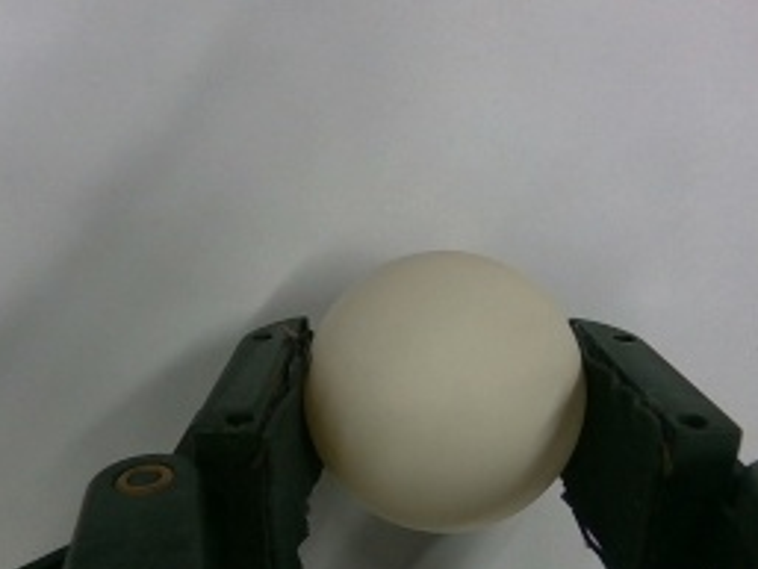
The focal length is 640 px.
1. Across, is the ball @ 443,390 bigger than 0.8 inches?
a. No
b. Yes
b.
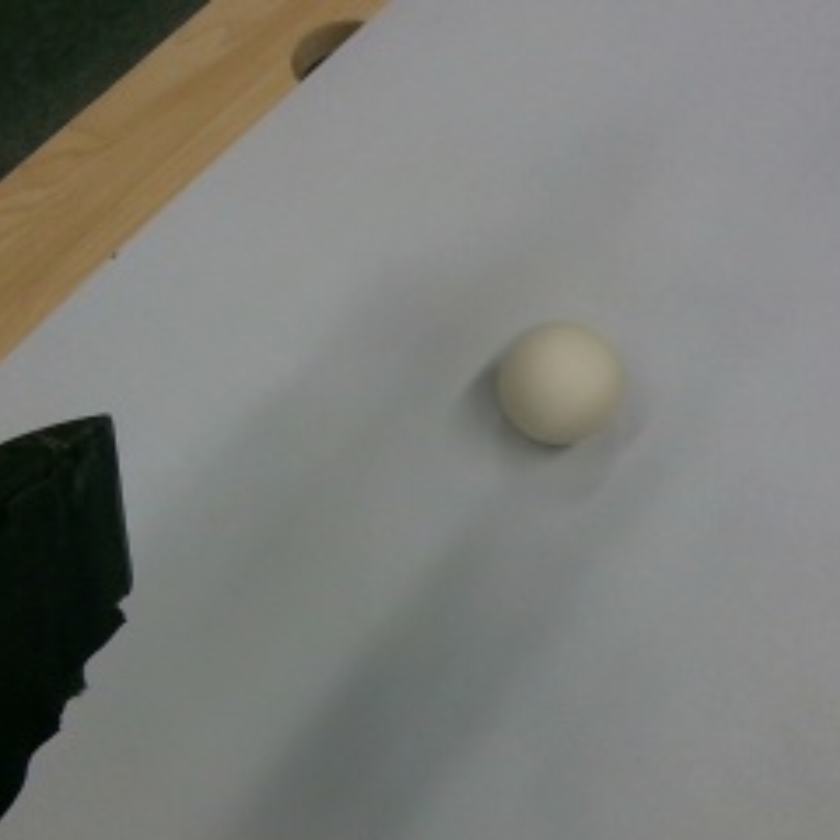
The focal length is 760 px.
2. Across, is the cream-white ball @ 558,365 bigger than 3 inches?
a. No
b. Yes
a.
